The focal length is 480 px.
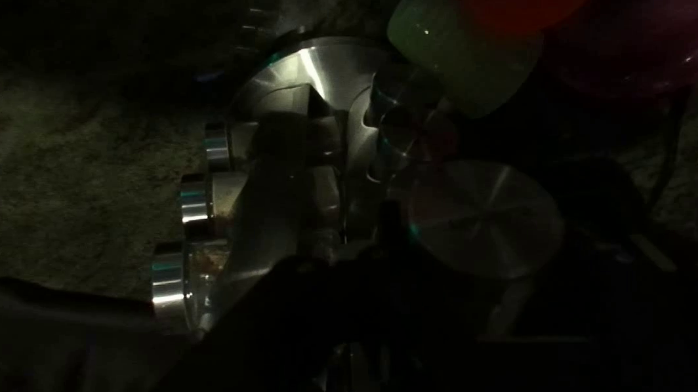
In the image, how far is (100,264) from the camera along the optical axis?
48.9cm

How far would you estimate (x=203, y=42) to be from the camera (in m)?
0.35

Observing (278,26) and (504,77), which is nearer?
(504,77)

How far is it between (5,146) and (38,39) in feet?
0.34

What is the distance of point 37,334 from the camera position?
519 millimetres

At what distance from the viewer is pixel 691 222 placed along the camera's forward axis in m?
0.49

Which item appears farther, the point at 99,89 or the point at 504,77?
the point at 99,89

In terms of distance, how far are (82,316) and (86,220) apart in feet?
0.40

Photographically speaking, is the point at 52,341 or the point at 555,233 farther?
the point at 52,341

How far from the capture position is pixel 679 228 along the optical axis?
0.49m

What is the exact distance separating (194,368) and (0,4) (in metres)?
0.36

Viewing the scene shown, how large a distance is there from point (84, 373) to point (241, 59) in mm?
406

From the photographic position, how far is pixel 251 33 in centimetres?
35.3

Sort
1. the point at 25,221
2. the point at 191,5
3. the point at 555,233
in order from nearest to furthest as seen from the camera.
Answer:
the point at 555,233 < the point at 191,5 < the point at 25,221

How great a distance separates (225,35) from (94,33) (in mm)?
90

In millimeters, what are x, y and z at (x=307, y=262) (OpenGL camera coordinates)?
(-10, -16, -119)

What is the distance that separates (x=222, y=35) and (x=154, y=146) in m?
0.12

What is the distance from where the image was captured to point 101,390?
1.765 feet

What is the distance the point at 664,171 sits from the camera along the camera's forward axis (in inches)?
17.60

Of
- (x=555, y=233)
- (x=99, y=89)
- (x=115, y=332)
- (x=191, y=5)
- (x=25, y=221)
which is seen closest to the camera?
(x=555, y=233)

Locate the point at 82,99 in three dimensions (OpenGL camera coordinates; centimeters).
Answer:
(-20.4, 7.4, -37.8)

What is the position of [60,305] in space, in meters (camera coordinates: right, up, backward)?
(-0.290, -0.109, -0.502)

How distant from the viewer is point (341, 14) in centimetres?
34.8
